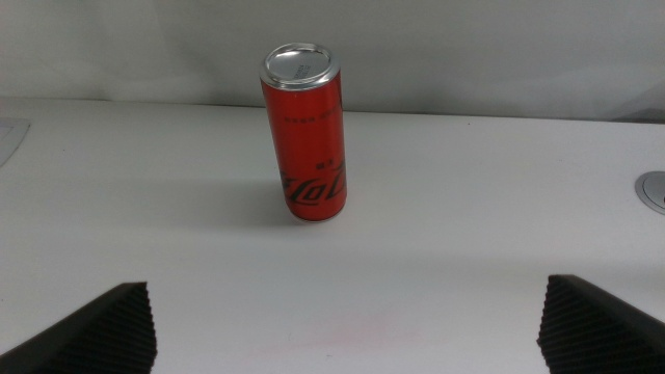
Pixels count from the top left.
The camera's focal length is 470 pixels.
The fingertips would draw level with the red can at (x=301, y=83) after a forward move of 22 cm.
To reach the red can, the hand has to go left.
In the gripper's frame, the red can sits relative to its pointing line, up or down, at 3 cm up.
